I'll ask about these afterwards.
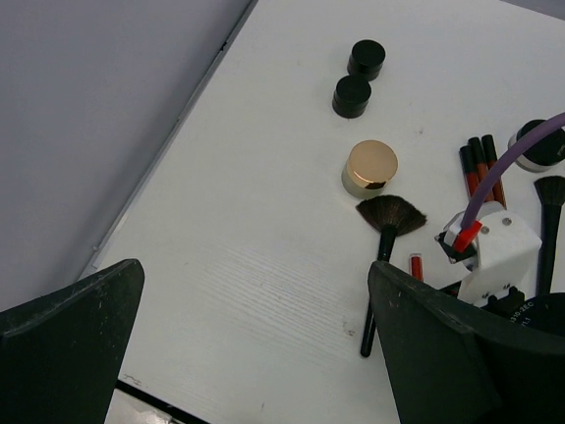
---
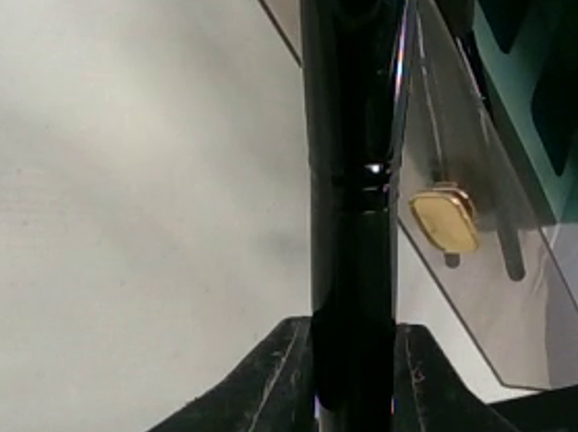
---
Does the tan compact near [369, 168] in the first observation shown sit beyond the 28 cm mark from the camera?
Yes
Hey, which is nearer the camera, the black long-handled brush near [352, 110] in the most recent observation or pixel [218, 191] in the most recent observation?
The black long-handled brush near [352, 110] in the most recent observation
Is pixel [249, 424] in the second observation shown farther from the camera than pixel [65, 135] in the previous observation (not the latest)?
No
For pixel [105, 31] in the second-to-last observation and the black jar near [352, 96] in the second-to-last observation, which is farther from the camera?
The black jar near [352, 96] in the second-to-last observation
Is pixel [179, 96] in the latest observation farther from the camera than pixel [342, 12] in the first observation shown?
No
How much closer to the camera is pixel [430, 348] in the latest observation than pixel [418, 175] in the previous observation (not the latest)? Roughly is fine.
35 cm
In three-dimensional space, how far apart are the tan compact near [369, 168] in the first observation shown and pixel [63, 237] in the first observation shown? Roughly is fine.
Approximately 34 cm
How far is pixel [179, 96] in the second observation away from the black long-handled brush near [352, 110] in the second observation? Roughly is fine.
Approximately 31 cm
